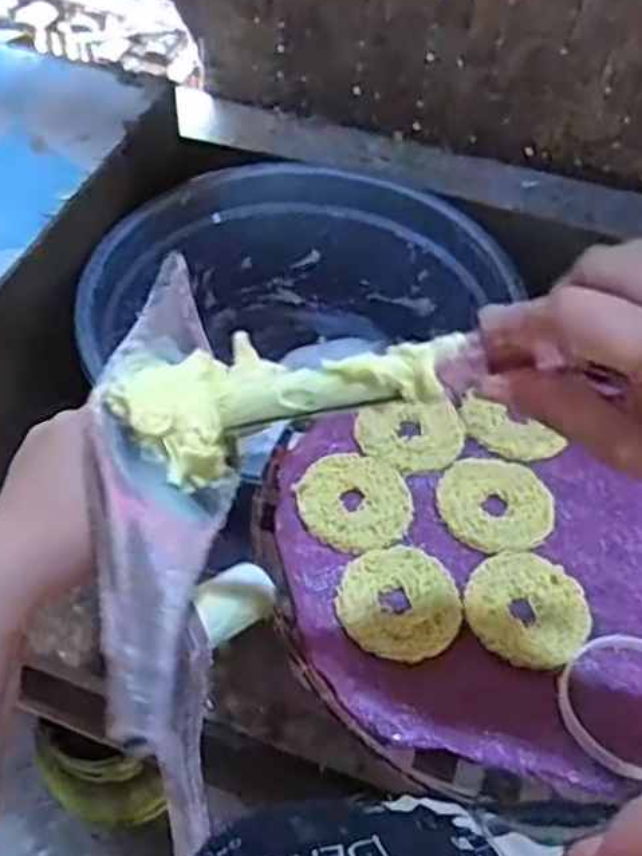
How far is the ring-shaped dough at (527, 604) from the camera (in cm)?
52.8
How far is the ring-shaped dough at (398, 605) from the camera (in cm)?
52.8
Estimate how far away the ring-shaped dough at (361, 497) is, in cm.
57.4
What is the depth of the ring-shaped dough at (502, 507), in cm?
57.4
